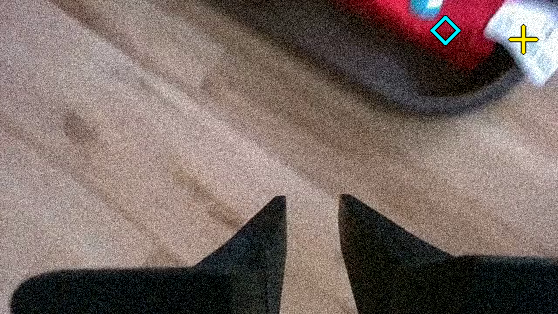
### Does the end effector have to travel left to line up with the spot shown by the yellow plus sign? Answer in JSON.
{"value": false}

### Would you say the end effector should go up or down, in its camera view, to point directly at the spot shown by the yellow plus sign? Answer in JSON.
{"value": "up"}

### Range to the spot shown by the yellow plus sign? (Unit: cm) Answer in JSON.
{"value_cm": 16.4}

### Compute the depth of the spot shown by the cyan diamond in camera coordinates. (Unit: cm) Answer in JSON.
{"value_cm": 17.9}

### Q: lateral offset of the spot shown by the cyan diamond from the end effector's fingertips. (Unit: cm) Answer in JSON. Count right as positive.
{"right_cm": 9.3}

